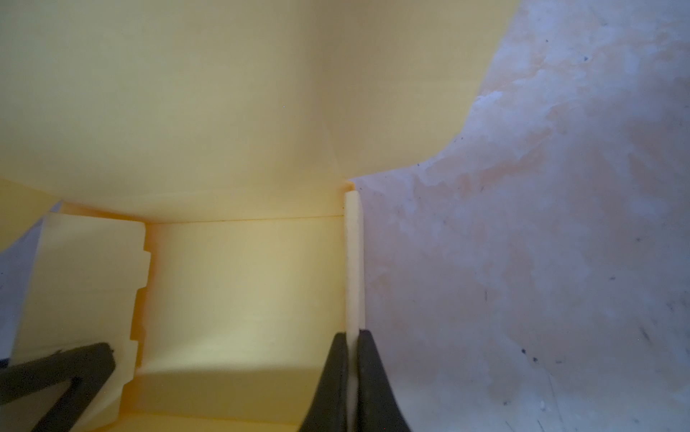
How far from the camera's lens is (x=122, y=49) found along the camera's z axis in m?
0.043

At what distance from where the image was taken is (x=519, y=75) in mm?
147

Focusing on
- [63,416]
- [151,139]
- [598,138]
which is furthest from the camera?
[598,138]

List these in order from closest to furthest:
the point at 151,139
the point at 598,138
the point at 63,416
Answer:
the point at 151,139
the point at 63,416
the point at 598,138

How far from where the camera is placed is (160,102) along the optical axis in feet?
0.175

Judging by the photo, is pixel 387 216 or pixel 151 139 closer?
pixel 151 139

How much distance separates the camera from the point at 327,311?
0.421ft

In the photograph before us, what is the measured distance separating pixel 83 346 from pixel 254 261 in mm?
86

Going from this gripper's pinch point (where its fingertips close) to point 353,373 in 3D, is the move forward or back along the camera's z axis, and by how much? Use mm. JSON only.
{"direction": "back", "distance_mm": 21}

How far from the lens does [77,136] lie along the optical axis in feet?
0.208

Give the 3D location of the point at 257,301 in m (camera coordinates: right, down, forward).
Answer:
(-0.051, 0.047, 0.133)

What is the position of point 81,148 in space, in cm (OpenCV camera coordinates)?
(-7.6, -1.6, 6.8)

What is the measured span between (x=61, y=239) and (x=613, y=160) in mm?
279

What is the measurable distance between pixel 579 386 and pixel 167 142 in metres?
0.181

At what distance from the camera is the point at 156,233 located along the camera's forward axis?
5.87 inches

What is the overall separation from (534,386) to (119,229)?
224mm

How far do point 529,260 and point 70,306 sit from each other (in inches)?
8.89

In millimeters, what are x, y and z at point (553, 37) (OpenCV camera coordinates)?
(126, -100, 149)

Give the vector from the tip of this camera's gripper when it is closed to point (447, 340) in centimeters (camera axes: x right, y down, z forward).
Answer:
(4.9, 0.9, 2.5)

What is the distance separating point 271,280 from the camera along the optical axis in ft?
0.441

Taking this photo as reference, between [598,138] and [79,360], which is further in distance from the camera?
[598,138]

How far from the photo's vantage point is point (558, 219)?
0.125 metres

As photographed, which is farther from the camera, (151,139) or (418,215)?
(418,215)

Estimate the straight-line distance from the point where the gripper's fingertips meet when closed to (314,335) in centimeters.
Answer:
3.9

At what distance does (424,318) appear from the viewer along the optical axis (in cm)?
12.4

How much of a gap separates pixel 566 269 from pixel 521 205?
0.035 meters

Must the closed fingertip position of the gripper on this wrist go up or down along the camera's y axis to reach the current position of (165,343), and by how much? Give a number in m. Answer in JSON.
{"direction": "down", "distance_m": 0.020}
